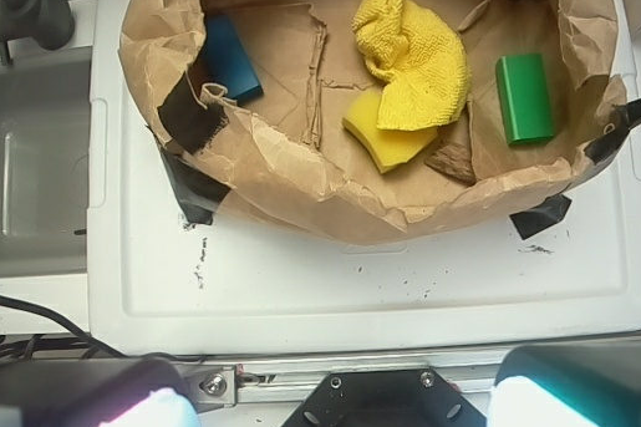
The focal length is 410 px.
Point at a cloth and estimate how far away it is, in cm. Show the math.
Pixel: (410, 47)
Edges: (362, 52), (449, 30)
Size in the image = sqrt((449 - 362)^2 + (52 - 30)^2) = 90 px
Actual size ≈ 6.0 cm
Distance = focal length * actual size / size in the image = 410 * 6.0 / 90 = 27.3 cm
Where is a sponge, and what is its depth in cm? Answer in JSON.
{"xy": [392, 147], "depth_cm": 26.8}
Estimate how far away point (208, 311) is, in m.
0.287
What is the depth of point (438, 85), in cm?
27.0
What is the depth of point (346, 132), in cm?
29.4
